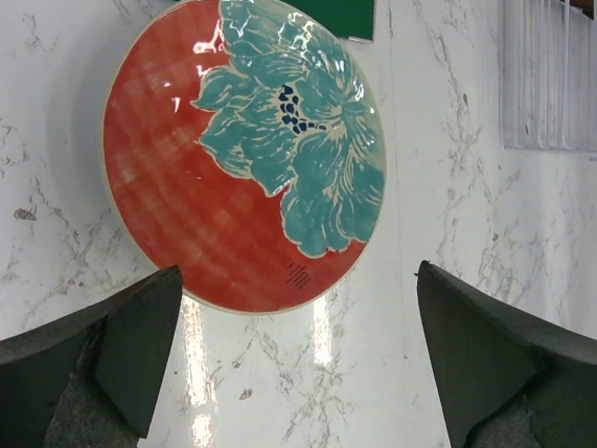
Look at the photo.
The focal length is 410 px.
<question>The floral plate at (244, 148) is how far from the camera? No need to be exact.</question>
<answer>about 0.29 meters</answer>
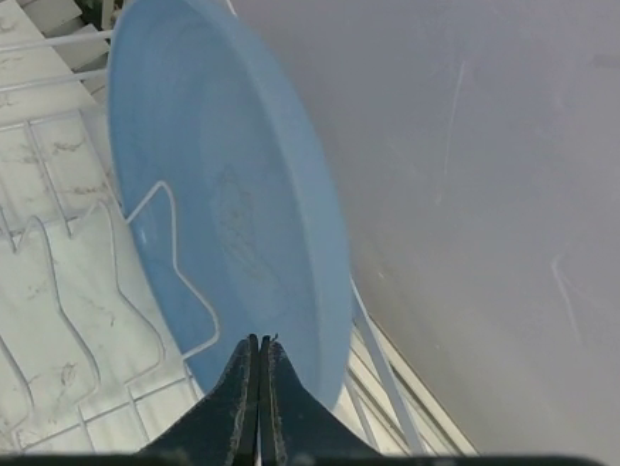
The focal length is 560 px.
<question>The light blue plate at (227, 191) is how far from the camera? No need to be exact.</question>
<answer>about 0.24 meters</answer>
